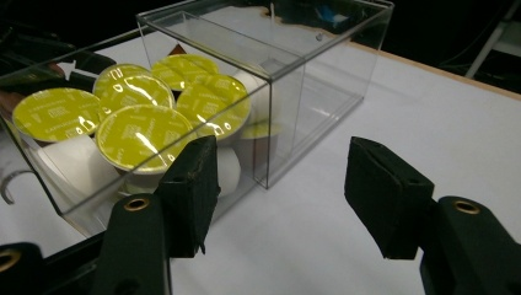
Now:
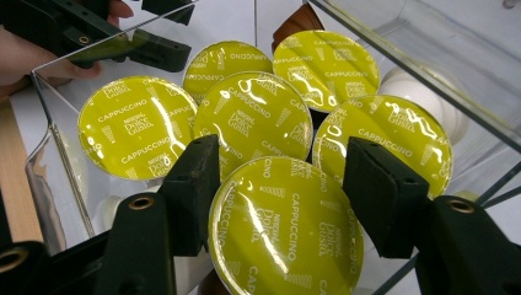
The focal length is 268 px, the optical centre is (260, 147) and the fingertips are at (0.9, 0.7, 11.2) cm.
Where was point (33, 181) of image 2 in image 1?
out of view
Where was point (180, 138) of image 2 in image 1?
[89, 118]
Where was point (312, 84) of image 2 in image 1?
[175, 78]
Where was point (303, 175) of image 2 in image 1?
[161, 111]
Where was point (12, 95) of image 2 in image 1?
out of view
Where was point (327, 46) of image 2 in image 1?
[186, 60]
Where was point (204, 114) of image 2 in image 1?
[104, 101]
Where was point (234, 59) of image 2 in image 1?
[127, 74]
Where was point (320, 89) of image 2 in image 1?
[179, 80]
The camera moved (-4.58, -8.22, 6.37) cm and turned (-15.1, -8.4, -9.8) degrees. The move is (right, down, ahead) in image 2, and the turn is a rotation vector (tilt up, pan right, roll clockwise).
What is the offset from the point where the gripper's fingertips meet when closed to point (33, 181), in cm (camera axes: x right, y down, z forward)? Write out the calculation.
Same point in image 1: out of view, so can't triangulate
Estimated depth: about 9.3 cm
Right of the camera = (x - centre x) * depth / focal length = (33 - 260) * 9.3 / 268 = -7.9 cm
Down from the camera = (y - centre y) * depth / focal length = (181 - 147) * 9.3 / 268 = 1.2 cm
Offset = (right, down, depth) - fingertips = (-7.9, 1.2, 9.3) - (0.9, 0.7, 11.2) = (-8.8, 0.5, -1.9) cm
Between the fingers? no
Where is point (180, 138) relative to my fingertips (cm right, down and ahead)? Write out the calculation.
Same point in image 1: (89, 118)
Lens distortion: small
With the camera's turn undone = (89, 118) rotated by (15.1, 8.4, 9.8) degrees = (142, 22)
Parallax in y = 22 - 138 = -116 px
Pixels from centre = 22 - 147 = -125 px
Depth = (focal length * move down - pixels from centre * move ahead) / parallax = (268 * (-8.22) - (-125) * 6.37) / (-116) = (-2202.96 - (-796.25)) / (-116) = -1406.71 / (-116) = 12.1 cm
Right of the camera = (x - centre x) * depth / focal length = (180 - 260) * 12.1 / 268 = -3.6 cm
Down from the camera = (y - centre y) * depth / focal length = (138 - 147) * 12.1 / 268 = -0.4 cm
Offset = (right, down, depth) - fingertips = (-3.6, -0.4, 12.1) - (0.9, 0.7, 11.2) = (-4.5, -1.1, 0.9) cm
Between the fingers? maybe
